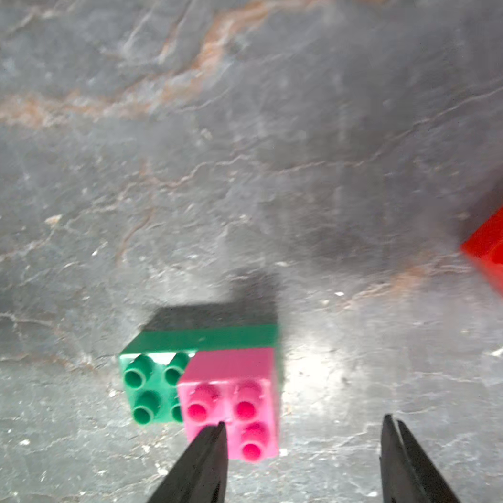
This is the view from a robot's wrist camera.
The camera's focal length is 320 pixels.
What sign is the green brick at (154, 359)'s horizontal offset from centre if leftward counts as positive, positive or negative?
Positive

Should the camera swing right or left to carry the green brick at (154, 359) away from the centre of the view?
Right

